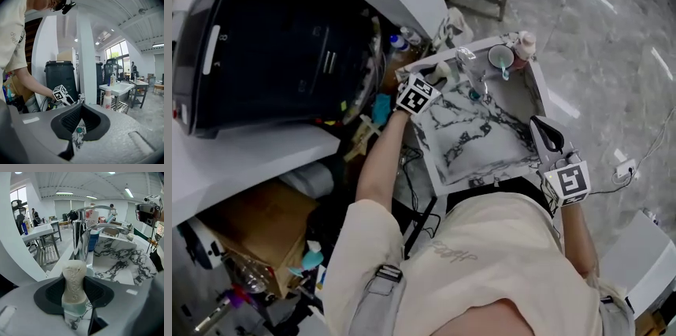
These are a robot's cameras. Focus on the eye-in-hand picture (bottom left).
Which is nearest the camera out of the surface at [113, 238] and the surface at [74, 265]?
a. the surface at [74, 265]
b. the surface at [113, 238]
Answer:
a
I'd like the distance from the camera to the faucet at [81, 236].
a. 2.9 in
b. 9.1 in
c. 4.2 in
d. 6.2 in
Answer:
c
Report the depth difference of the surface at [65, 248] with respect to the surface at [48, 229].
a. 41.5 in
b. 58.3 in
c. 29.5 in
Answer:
a
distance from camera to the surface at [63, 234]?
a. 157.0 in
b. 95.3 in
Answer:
b
